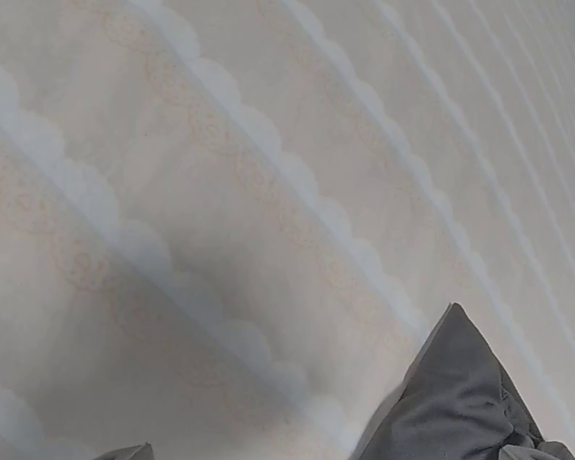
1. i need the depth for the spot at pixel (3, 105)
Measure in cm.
Roughly 11.7cm from the viewpoint.
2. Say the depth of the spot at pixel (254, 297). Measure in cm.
Close to 15.9cm.
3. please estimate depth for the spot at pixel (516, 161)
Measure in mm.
It's 314mm away.
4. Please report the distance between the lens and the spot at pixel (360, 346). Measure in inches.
Maybe 7.3in.
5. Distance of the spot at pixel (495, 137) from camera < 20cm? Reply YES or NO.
NO
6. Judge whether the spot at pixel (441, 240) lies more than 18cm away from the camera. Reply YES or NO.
YES
